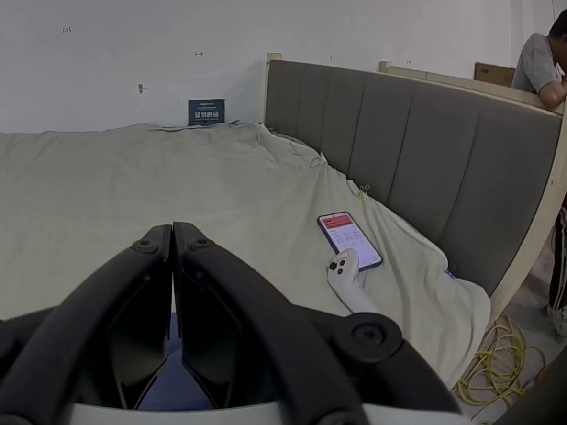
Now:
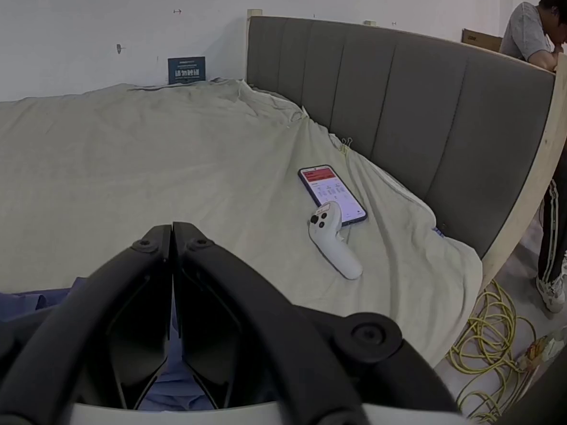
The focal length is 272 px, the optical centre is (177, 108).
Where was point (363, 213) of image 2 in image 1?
[379, 258]
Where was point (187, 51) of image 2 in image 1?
[207, 93]
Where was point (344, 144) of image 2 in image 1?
[362, 191]
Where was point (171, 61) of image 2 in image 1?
[191, 102]
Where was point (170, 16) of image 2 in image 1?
[191, 59]
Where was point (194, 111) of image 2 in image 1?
[215, 155]
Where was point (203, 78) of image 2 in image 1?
[222, 120]
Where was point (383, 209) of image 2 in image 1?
[397, 254]
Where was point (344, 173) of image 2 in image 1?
[361, 220]
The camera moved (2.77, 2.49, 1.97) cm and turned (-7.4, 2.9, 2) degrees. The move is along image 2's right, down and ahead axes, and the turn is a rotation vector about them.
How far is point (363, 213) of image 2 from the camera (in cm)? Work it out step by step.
In image 1: (379, 258)
Lens distortion: too large to triangulate
Depth by eye ≈ 37.8 cm
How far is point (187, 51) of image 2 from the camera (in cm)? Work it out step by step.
In image 1: (207, 93)
Lens distortion: small
Without the rotation = (207, 93) rotated by (7.4, -2.9, -2) degrees = (192, 57)
Disparity in y = 57 − 51 = 6 px, too small to triangulate
Depth by eye ≈ 124.4 cm
